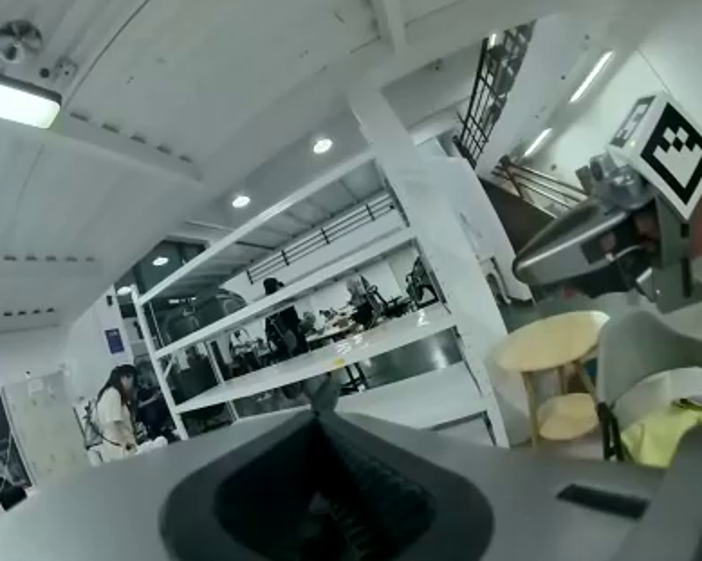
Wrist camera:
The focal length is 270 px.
nearer the camera, the point at (120,197) or the point at (139,89): the point at (139,89)
the point at (444,228) depth value: 170 centimeters
distance between the point at (139,89) and the point at (493,334): 264 centimeters
depth at the point at (275,74): 159 centimeters
the point at (120,197)–the point at (96,100) distance: 107 centimeters
